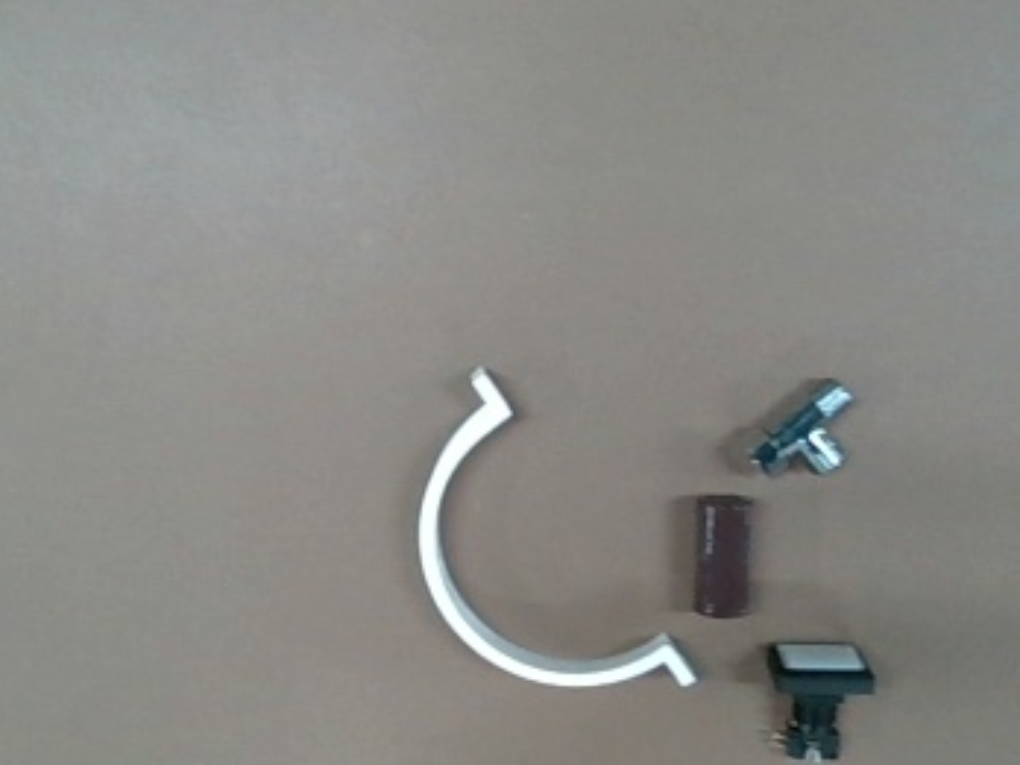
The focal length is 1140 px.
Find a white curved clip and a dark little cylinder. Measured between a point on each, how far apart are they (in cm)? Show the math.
White curved clip: pixel (523, 663), depth ≈ 60.9 cm
Dark little cylinder: pixel (725, 517), depth ≈ 58.7 cm
Gap across the image ≈ 13.1 cm
Depth gap = 60.9 - 58.7 = 2.2 cm
Distance = √(gap across the image² + depth gap²) = √(13.1² + 2.2²) = 13.3 cm
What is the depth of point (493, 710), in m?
0.64
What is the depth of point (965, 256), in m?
0.58
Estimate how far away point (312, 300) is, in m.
0.60
